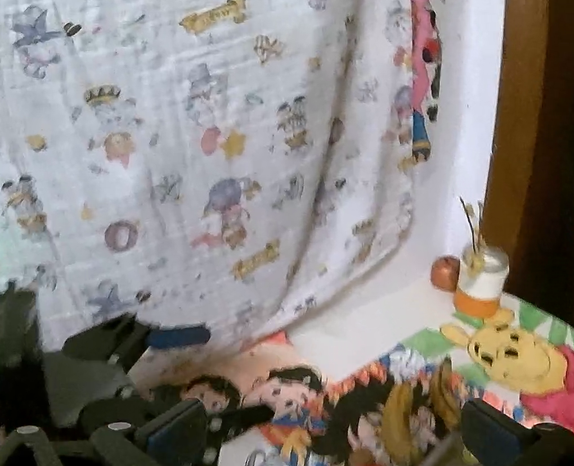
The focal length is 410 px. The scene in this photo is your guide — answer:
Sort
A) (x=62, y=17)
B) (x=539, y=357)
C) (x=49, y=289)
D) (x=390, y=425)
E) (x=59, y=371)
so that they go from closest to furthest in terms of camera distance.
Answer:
(x=59, y=371) → (x=62, y=17) → (x=49, y=289) → (x=390, y=425) → (x=539, y=357)

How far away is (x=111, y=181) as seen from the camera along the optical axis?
15.36 inches

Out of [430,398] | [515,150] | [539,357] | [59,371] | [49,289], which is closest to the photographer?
[59,371]

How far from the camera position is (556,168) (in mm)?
665

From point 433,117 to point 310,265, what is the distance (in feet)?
1.04

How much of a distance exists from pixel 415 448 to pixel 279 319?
260 mm

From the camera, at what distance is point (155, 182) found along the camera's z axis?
16.30 inches

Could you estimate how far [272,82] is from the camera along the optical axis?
0.45m

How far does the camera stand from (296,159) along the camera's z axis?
494 mm

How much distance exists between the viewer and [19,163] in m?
0.34

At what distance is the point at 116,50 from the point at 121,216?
16.6cm

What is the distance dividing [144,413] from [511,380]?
0.50 meters

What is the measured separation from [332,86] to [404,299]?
0.40 m

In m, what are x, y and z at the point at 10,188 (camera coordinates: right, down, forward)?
(-0.266, -0.054, 0.342)

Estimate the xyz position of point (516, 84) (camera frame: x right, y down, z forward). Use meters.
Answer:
(0.357, -0.257, 0.580)

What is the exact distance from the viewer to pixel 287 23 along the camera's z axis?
42.8 centimetres

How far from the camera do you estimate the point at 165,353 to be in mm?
484

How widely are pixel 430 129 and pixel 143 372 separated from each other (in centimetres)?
56.1

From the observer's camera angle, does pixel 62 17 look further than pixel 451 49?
No

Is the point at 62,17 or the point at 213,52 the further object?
the point at 213,52

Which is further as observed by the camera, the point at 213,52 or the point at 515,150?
the point at 515,150

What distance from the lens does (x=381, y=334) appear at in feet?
2.05

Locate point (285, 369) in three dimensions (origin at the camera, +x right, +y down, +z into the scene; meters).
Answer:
(-0.004, 0.187, 0.560)
